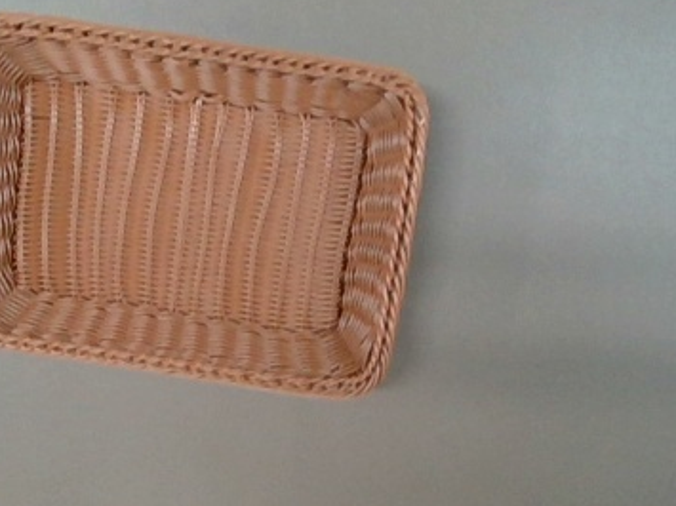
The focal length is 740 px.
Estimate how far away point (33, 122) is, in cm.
58.8
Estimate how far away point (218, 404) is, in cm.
62.8
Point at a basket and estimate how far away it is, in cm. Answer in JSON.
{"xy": [179, 204], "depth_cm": 59.6}
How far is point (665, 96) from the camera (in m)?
0.58
